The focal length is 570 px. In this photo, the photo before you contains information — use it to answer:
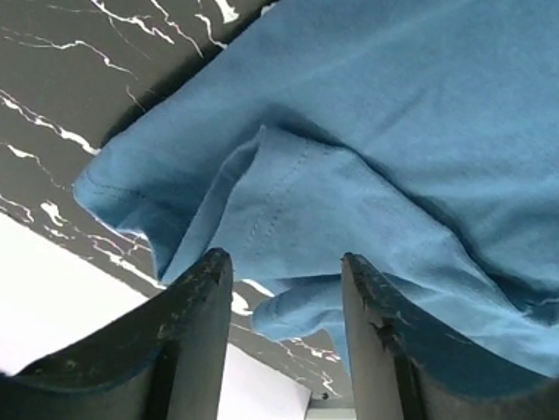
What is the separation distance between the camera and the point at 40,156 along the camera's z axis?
0.25 m

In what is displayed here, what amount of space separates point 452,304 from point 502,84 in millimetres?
96

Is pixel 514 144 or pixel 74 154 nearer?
pixel 514 144

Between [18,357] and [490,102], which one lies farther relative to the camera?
[18,357]

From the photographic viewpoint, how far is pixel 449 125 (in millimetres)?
154

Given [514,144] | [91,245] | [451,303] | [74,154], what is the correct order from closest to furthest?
[514,144]
[451,303]
[74,154]
[91,245]

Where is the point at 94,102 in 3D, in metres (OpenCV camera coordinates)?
(-0.066, -0.038, 0.203)

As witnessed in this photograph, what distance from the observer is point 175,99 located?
0.17 meters

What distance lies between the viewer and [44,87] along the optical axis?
0.672ft

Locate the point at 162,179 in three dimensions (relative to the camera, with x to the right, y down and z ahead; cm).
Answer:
(-4.2, -1.1, 20.8)

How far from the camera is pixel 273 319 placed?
0.24m

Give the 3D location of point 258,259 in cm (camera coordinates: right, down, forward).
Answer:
(-0.7, 1.7, 19.9)

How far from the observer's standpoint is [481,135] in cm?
15.3

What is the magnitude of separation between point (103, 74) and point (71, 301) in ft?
0.78

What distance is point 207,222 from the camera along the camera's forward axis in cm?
18.9

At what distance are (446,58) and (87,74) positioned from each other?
0.390 ft

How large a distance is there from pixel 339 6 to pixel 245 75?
3.7cm

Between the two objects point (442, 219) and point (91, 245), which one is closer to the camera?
point (442, 219)

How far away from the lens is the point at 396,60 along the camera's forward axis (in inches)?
5.60

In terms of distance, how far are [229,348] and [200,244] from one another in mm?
253

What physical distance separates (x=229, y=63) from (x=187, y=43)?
0.69 inches

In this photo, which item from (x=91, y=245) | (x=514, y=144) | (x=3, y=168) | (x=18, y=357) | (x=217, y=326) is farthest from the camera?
(x=18, y=357)

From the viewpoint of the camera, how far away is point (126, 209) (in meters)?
0.22
